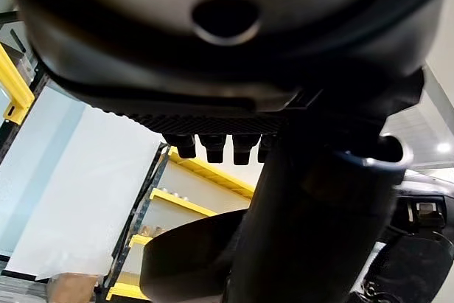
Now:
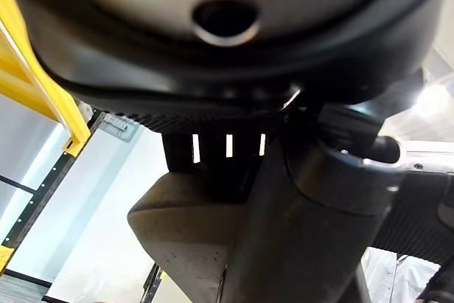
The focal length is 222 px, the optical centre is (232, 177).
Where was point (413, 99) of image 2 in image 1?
moved
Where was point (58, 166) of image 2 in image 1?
[1, 137]
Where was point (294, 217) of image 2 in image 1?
moved
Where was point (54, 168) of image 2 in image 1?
out of view
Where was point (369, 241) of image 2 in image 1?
on the gripper
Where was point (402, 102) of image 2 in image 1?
on the gripper
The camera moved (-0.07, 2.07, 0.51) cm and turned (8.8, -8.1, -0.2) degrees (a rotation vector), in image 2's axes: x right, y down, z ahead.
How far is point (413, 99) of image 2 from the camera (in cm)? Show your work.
In image 1: it moved, so can't triangulate
Estimated depth ≈ 6.1 cm
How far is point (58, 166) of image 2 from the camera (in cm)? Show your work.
In image 1: (1, 137)
Lens distortion: small
Without the rotation = (1, 137) rotated by (-8.8, 8.1, 0.2) degrees = (61, 174)
Shift in y = 174 - 166 = 8 px, too small to triangulate
Estimated depth ≈ 70.1 cm
